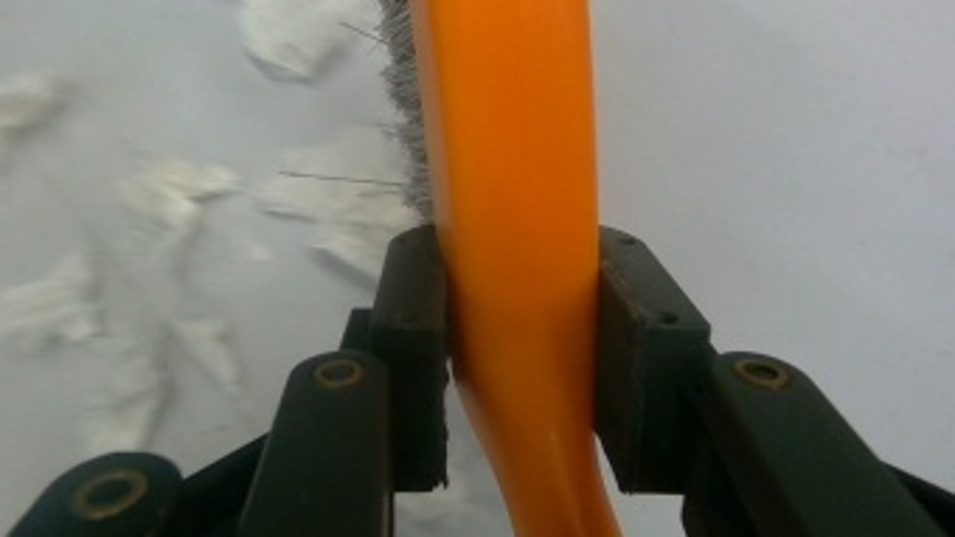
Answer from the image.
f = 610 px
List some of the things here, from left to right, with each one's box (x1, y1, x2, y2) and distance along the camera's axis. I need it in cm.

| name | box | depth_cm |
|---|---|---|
| crumpled white paper | [81, 332, 169, 455] | 18.5 |
| crumpled white paper | [118, 160, 239, 231] | 20.0 |
| crumpled white paper | [171, 318, 244, 394] | 19.2 |
| crumpled white paper | [256, 127, 419, 281] | 20.2 |
| crumpled white paper | [396, 467, 472, 523] | 17.4 |

